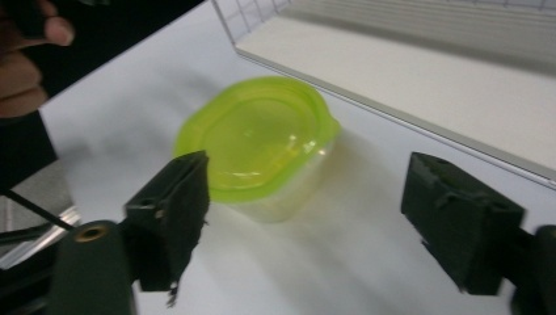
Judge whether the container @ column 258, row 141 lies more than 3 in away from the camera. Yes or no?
Yes.
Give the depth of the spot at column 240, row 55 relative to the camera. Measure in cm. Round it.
37 cm.
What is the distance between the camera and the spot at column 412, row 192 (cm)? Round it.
9 cm.
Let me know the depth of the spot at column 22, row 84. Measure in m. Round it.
0.20 m.
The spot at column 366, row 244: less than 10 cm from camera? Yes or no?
No.
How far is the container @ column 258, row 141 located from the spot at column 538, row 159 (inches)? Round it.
7 in.
